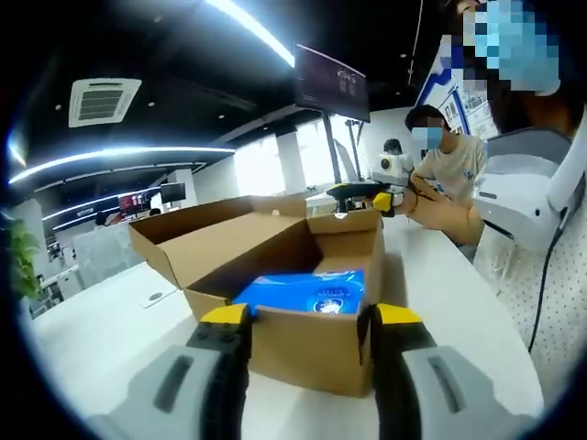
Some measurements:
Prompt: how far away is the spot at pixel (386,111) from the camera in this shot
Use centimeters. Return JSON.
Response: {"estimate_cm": 397.0}

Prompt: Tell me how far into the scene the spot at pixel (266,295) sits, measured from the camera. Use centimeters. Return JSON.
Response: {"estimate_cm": 16.9}

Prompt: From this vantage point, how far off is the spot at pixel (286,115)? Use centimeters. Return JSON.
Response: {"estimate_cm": 410.0}

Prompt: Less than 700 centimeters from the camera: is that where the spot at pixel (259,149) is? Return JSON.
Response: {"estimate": true}

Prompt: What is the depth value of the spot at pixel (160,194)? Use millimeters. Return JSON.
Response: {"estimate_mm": 2683}

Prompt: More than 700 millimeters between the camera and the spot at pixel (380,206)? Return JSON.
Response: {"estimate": false}

